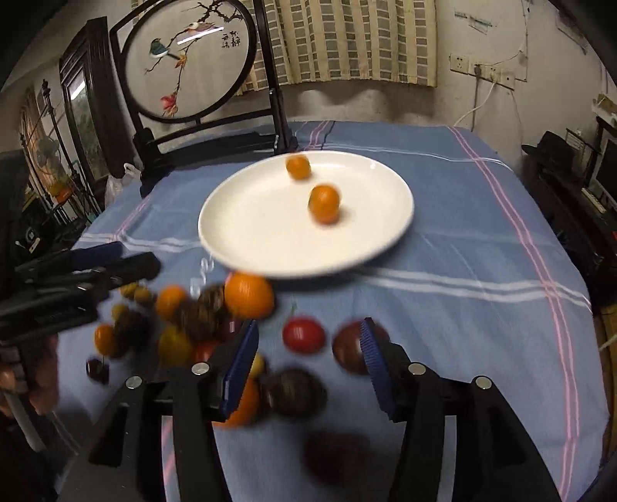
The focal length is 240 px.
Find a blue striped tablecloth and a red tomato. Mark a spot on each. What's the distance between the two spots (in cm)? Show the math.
Blue striped tablecloth: at (481, 251), depth ≈ 21.3 cm
Red tomato: at (303, 334), depth ≈ 16.3 cm
Offset in the image plane ≈ 20.6 cm
Depth offset = 21.3 − 16.3 = 5.0 cm
Total distance = √(offset in the image plane² + depth offset²) = √(20.6² + 5.0²) = 21.2 cm
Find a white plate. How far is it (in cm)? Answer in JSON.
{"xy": [251, 228], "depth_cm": 28.1}
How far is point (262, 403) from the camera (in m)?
0.14
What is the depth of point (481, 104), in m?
0.65
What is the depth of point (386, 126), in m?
0.50
